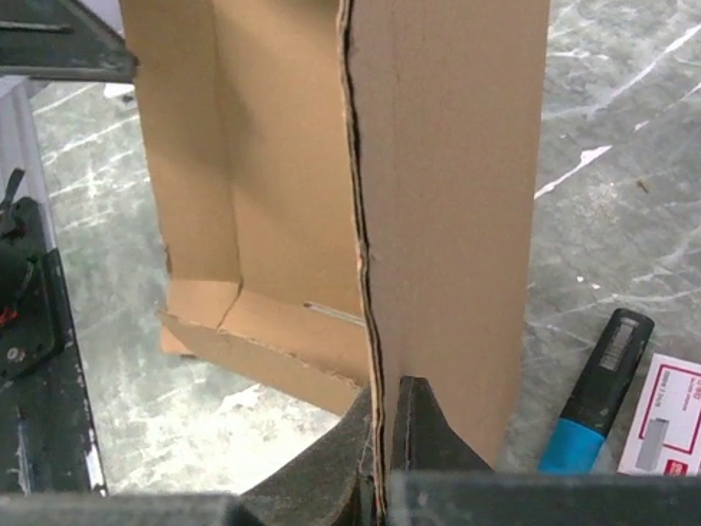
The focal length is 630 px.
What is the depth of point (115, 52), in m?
0.348
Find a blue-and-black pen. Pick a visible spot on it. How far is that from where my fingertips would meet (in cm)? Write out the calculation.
Where the fingertips would meet: at (401, 391), depth ≈ 14.9 cm
Blue-and-black pen: at (590, 409), depth ≈ 33.7 cm
Forward = object depth - fingertip depth = 33.7 - 14.9 = 18.8 cm
Right of the fingertips ≈ 9.5 cm
Down from the fingertips ≈ 3.4 cm
Total distance = √(forward² + right² + down²) = √(18.8² + 9.5² + 3.4²) = 21.3 cm
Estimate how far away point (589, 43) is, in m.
0.456
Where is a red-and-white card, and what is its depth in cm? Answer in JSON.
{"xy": [671, 427], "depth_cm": 32.2}
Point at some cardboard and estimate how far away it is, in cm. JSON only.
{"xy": [298, 232], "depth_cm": 42.7}
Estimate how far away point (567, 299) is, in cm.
38.6
